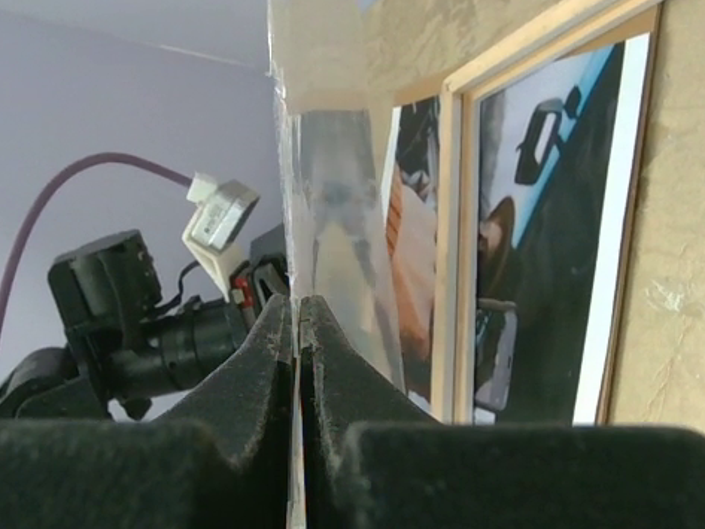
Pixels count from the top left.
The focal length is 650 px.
(1) Give me the range from the camera to the spot at (286,368). In inches, please. Round it.
Solution: Maybe 4 in.
(2) The spot at (142,60) closer than the spot at (669,322)? Answer yes or no.
Solution: no
(3) Compute the depth of the spot at (513,30) in camera coordinates. In inches, please. Round it.
Solution: It's roughly 18 in from the lens.
(4) What's the length of the vector from the spot at (669,322) to the spot at (122,300) (inches)? Round it.
Solution: I'd say 13 in.
